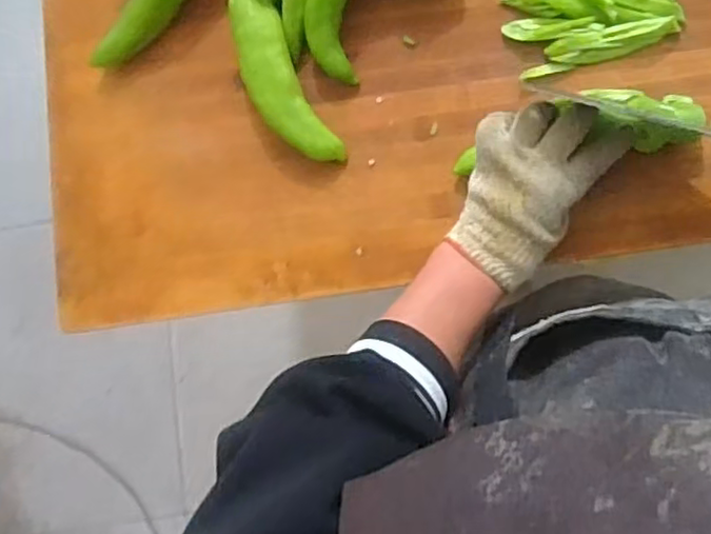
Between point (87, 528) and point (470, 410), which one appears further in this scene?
point (87, 528)

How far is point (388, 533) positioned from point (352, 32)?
1.396ft

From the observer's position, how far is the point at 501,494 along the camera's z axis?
9.96 inches

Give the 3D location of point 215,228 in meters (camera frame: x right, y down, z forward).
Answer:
(-0.113, -0.037, 0.624)

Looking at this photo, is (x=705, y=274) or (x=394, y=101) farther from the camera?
(x=705, y=274)

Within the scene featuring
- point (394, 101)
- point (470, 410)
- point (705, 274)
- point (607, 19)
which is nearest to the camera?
point (470, 410)

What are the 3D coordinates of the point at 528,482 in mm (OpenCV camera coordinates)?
(62, 75, 251)

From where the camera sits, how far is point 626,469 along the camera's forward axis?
233 mm

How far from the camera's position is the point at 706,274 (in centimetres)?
99.4

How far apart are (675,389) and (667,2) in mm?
317

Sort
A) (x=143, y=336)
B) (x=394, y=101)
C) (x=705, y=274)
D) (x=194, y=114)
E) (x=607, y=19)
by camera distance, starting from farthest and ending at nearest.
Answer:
(x=143, y=336), (x=705, y=274), (x=194, y=114), (x=394, y=101), (x=607, y=19)

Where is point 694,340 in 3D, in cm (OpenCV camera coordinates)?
(19.5, 4.4, 37.7)

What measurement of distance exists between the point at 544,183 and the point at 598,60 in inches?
5.03

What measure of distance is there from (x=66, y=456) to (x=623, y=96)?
1431 mm

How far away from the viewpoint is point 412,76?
560 mm

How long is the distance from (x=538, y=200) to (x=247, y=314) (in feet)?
3.58

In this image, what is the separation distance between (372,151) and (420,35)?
10.6 cm

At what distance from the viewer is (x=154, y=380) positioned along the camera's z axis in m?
1.54

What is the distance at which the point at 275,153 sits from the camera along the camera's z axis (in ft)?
1.96

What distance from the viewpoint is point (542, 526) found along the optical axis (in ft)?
0.76

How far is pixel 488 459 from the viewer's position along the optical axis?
26.5cm

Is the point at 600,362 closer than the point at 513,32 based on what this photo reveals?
Yes

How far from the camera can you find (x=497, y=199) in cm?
48.6
